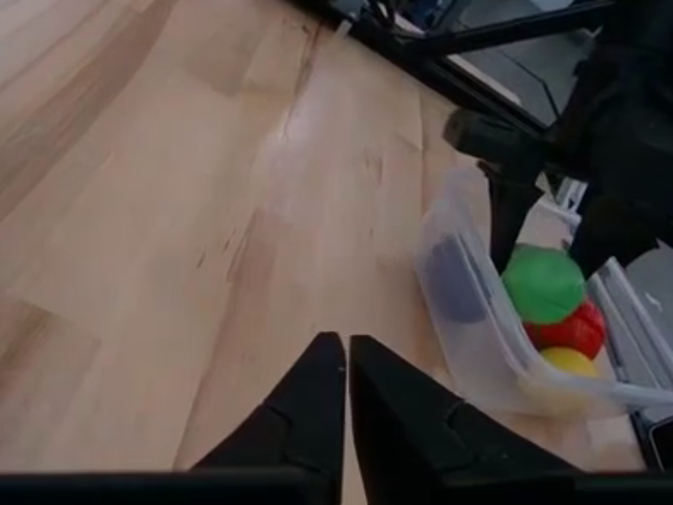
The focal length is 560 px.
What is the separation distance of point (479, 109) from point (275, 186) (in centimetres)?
42.4

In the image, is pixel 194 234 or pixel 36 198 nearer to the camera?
pixel 36 198

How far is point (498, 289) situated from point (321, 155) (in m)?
0.194

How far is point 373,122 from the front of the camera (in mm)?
542

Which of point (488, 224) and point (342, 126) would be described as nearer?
point (488, 224)

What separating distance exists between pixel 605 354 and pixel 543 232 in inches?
4.75

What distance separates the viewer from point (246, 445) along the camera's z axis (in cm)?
6.2

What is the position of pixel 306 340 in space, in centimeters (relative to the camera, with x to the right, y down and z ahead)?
(-1.7, 4.9, 30.8)

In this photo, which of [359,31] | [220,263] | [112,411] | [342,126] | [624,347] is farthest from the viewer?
[359,31]

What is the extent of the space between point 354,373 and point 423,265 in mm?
316

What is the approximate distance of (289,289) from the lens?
327 mm

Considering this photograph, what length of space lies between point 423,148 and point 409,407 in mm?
512

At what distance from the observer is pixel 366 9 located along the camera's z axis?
669 mm

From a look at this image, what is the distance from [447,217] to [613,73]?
12.3 centimetres

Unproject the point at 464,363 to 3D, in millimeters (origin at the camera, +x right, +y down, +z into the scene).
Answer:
(79, 69, 349)

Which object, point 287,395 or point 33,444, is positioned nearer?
point 287,395

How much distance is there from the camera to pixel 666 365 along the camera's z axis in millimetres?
387

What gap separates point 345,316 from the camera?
33.9cm

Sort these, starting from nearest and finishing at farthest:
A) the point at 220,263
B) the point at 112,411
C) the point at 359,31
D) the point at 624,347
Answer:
the point at 112,411
the point at 220,263
the point at 624,347
the point at 359,31

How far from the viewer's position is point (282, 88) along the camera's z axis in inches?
19.12

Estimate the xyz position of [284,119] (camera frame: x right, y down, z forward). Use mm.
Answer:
(-43, -108, 452)

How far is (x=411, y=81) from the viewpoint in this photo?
0.675m

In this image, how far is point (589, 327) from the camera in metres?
0.391
